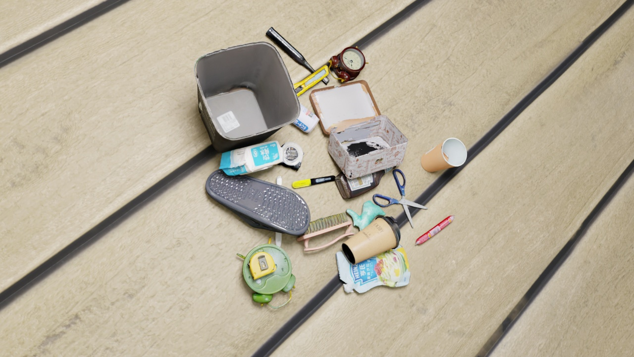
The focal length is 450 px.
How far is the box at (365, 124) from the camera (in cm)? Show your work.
Opposite edges: (345, 83), (376, 172)
Physical size parallel to the image plane ≈ 25.1 cm
Apparent size = √((376 - 345)² + (172 - 83)²) = 94 px
Distance = focal length · physical size / apparent size = 450 · 25.1 / 94 = 120.2 cm
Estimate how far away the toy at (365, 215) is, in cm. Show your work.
Opposite edges: (353, 224), (380, 207)
Physical size parallel to the image plane ≈ 8.6 cm
Apparent size = √((380 - 353)² + (224 - 207)²) = 32 px
Distance = focal length · physical size / apparent size = 450 · 8.6 / 32 = 120.9 cm
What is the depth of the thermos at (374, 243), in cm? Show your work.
Opposite edges: (342, 251), (399, 228)
Physical size parallel to the image plane ≈ 15.5 cm
Apparent size = √((399 - 342)² + (251 - 228)²) = 61 px
Distance = focal length · physical size / apparent size = 450 · 15.5 / 61 = 114.3 cm
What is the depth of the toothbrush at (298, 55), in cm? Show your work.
Opposite edges: (267, 30), (326, 84)
Physical size parallel to the image plane ≈ 21.7 cm
Apparent size = √((326 - 267)² + (84 - 30)²) = 80 px
Distance = focal length · physical size / apparent size = 450 · 21.7 / 80 = 122.1 cm
